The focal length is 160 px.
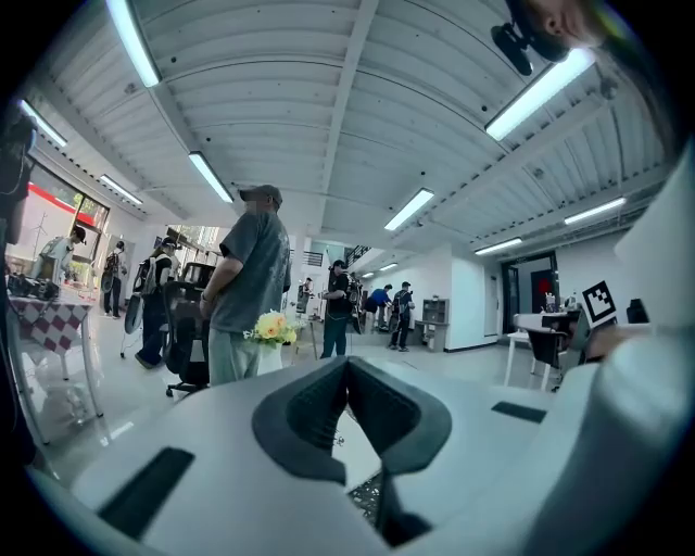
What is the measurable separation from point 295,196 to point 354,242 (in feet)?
6.216

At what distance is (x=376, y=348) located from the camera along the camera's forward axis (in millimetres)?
3757

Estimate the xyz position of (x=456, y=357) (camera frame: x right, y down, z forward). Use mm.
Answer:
(2413, 1766, 2905)

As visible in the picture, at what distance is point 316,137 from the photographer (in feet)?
5.127

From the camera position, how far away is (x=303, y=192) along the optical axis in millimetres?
2594

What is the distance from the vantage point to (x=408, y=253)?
4.622 meters

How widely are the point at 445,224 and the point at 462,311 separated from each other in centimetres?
217.6

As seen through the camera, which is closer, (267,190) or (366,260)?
(267,190)

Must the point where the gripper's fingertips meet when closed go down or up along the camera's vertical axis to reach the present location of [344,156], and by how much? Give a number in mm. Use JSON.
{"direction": "up", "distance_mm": 1612}

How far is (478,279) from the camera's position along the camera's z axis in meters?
3.801

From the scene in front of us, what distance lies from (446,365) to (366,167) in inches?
140.86

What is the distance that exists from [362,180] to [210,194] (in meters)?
2.985

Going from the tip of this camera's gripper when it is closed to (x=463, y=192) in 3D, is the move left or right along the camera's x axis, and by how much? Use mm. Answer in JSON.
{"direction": "right", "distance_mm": 1789}

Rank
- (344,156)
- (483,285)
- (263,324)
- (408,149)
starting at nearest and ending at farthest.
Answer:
1. (263,324)
2. (408,149)
3. (344,156)
4. (483,285)

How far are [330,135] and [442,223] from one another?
2.786 metres

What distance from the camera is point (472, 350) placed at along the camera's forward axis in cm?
335.7

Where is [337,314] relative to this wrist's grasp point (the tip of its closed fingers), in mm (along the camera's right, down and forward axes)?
(-112, 466, 2067)

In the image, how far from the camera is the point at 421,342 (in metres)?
4.053

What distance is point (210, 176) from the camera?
1637 millimetres

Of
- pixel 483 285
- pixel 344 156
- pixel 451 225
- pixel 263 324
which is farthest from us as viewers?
pixel 483 285

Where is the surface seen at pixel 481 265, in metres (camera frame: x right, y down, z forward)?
(3.957, -0.311, 3.910)

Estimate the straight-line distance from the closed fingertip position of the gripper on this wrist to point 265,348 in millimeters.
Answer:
476

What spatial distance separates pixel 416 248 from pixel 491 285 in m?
2.639

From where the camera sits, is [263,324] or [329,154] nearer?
[263,324]

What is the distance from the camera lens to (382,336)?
13.445 ft

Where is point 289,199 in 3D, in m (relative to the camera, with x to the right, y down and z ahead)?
(-1.052, -1.467, 2.848)

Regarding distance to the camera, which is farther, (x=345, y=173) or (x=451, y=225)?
(x=451, y=225)
